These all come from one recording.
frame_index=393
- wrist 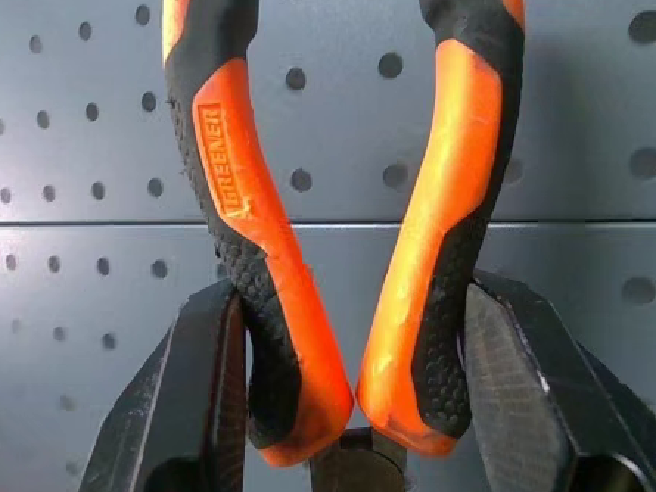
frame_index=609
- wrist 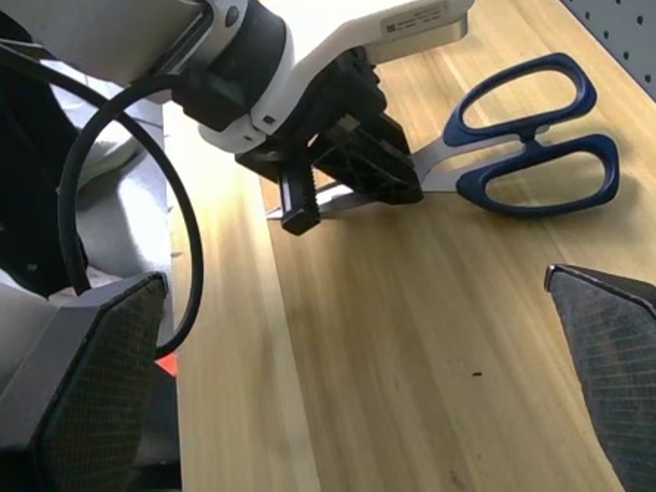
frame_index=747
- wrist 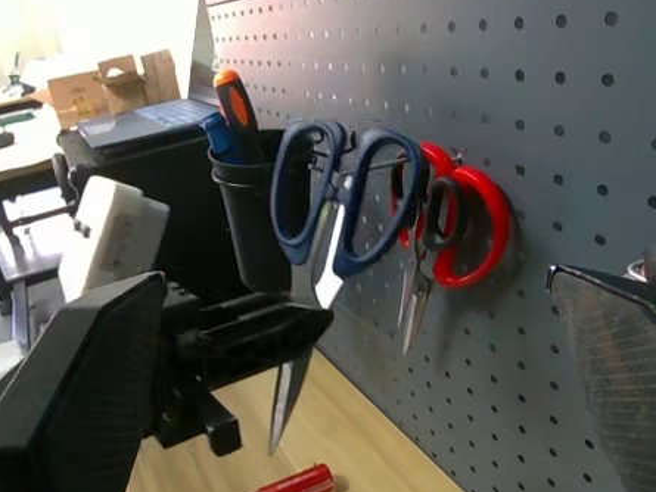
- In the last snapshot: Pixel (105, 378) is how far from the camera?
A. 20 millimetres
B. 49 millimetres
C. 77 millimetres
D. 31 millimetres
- C
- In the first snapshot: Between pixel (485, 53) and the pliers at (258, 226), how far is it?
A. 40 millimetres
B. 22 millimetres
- A
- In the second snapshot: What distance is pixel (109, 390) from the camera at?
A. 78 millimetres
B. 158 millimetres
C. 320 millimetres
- A
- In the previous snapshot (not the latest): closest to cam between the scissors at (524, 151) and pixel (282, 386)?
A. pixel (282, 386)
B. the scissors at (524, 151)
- A
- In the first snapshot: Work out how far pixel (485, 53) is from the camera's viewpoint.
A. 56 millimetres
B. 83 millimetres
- B
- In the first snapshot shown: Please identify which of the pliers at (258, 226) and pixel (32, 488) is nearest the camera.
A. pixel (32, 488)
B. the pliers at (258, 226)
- B
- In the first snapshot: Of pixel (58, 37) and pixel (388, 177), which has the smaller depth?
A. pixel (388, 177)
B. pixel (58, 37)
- A
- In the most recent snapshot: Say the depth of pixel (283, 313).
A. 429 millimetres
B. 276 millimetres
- B
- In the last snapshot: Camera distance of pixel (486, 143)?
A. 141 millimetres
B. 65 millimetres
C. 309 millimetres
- C
